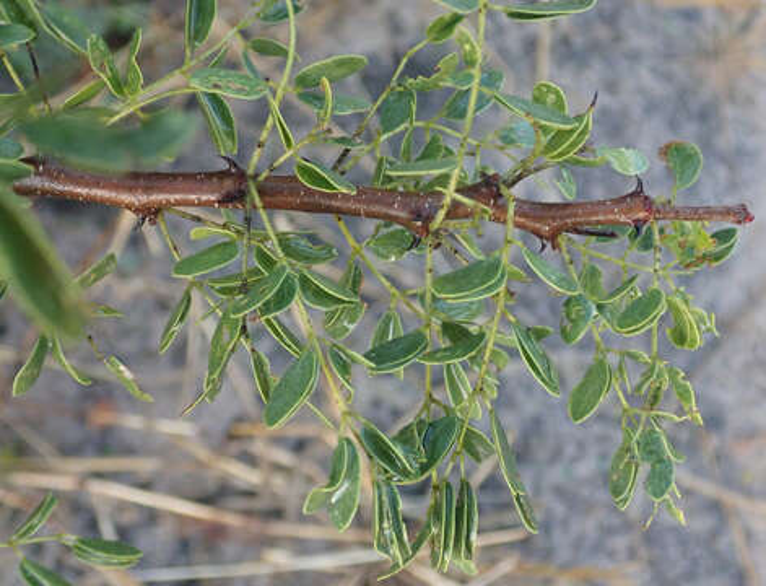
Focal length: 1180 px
Operator: Give your best guess for how wide the small green leaflet at pixel (293, 389) is. I need it in cm. Digits only.
Robot: 0.7
Operator: Please tell me how long the green leaf at pixel (109, 139) is. I need it in cm. Digits only.
Robot: 2.0
Operator: If you measured the thorny branch at pixel (358, 204) with a tape, what would you get along its longest side (cm)? Digits only.
Robot: 15.8
Operator: What would the small green leaflet at pixel (293, 389) measure tip to tip (cm)? Digits only.
Robot: 1.7
Operator: Estimate depth: the green leaf at pixel (109, 139). I need it in cm. Digits only.
Robot: 13.9
